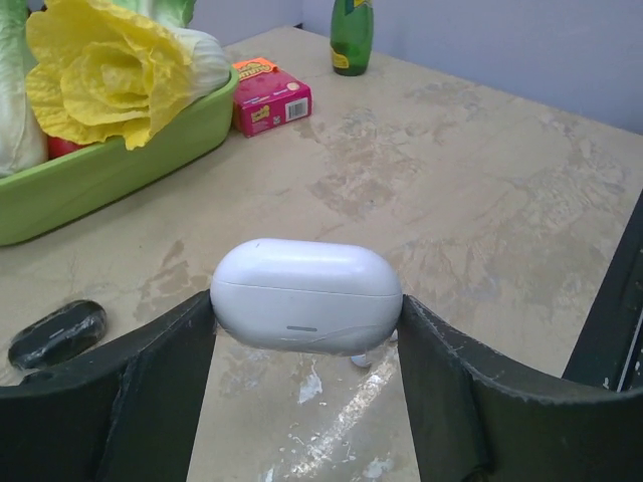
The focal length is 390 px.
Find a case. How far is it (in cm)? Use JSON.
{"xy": [307, 295], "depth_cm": 12.7}
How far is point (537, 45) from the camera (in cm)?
58.4
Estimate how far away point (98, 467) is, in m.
0.073
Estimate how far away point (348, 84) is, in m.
0.625
